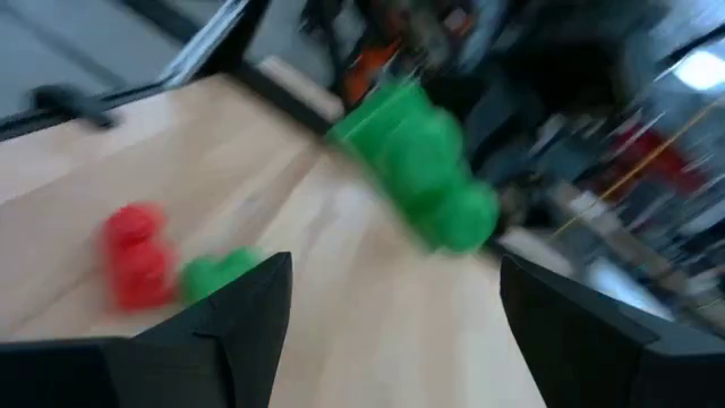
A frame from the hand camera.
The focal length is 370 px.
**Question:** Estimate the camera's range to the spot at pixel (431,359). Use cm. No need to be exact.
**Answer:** ~34 centimetres

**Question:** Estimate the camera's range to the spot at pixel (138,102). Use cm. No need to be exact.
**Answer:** ~37 centimetres

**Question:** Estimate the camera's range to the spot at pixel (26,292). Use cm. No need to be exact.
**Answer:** ~20 centimetres

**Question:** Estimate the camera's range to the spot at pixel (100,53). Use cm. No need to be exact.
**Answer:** ~177 centimetres

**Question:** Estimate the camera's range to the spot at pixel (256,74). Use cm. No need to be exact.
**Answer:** ~55 centimetres

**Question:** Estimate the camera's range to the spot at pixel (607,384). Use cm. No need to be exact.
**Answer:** ~7 centimetres

